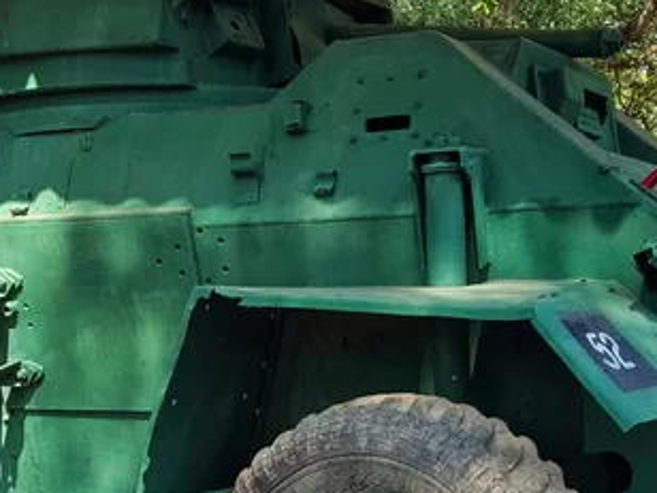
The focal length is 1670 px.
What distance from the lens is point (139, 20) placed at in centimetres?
586

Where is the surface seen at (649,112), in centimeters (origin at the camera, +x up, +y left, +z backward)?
(140, -336, -1777)

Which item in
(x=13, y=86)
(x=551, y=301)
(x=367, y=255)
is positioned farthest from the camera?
(x=13, y=86)

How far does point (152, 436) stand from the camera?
15.8ft

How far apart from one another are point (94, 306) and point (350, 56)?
1169 mm

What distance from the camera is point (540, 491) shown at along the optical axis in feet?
13.7

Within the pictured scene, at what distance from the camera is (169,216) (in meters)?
5.36

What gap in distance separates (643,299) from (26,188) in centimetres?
218

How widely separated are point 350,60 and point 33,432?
1.66 metres

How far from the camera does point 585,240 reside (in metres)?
4.87

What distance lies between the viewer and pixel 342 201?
5.12 m

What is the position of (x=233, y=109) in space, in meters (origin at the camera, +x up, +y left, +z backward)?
(0.45, 0.31, -5.52)

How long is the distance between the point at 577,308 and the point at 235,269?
4.35 feet

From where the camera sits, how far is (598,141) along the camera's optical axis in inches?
226

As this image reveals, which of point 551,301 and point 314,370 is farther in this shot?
point 314,370

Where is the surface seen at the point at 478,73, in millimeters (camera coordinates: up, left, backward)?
(523, -455, -5121)

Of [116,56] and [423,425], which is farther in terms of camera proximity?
[116,56]

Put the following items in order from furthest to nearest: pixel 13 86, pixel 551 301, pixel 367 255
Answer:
pixel 13 86
pixel 367 255
pixel 551 301

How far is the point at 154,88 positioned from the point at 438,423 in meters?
2.13

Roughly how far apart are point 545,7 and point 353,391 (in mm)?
11408

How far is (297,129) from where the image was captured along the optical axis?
5.30 meters

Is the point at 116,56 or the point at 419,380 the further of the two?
the point at 116,56

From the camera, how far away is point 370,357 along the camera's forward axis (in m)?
5.09
